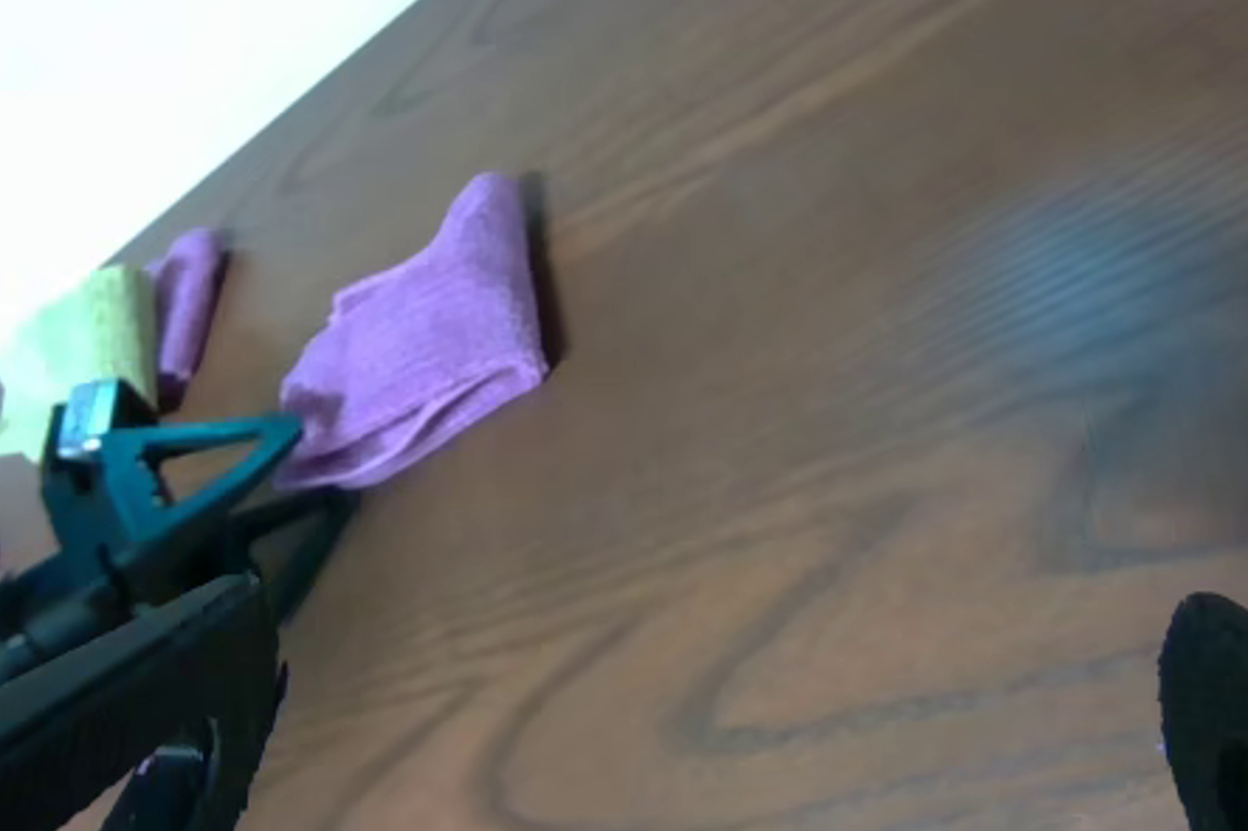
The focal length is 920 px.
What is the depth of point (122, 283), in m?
0.635
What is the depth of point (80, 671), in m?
0.070
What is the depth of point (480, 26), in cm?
62.1
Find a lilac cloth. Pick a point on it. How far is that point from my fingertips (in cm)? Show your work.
Where the fingertips would meet: pixel (710, 657), depth: about 9.5 cm
Lilac cloth: pixel (423, 356), depth: about 43.7 cm
Forward = object depth - fingertip depth = 43.7 - 9.5 = 34.2 cm
Right of the fingertips: about -13.8 cm
Down from the fingertips: about -1.8 cm
Straight-line distance = sqrt(forward^2 + right^2 + down^2) = sqrt(34.2^2 + (-13.8)^2 + (-1.8)^2) = 36.9 cm
